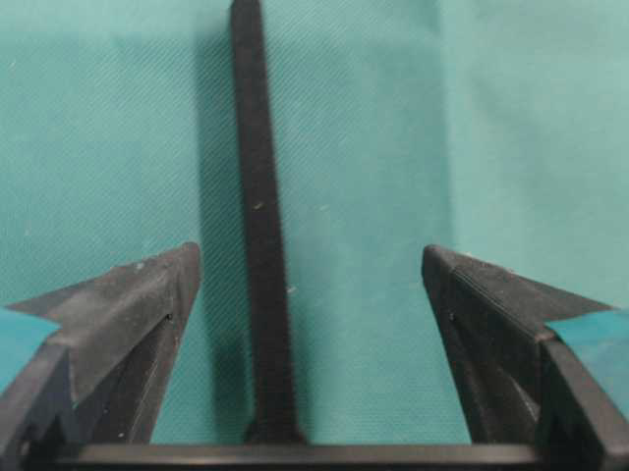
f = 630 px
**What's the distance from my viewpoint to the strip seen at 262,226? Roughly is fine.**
179 mm.

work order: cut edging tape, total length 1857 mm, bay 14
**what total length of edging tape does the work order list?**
the work order lists a total length of 1857 mm.

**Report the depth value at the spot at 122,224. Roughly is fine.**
187 mm.

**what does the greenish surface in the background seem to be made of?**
woven fabric

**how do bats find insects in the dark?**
many bats use echolocation, making high-pitched calls and listening for the echoes.

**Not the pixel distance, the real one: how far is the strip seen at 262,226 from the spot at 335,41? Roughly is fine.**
70 mm.

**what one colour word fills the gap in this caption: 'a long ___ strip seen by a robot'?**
black

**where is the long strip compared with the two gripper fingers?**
the strip lies between the two gripper fingers.

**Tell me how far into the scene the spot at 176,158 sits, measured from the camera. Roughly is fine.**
192 mm.

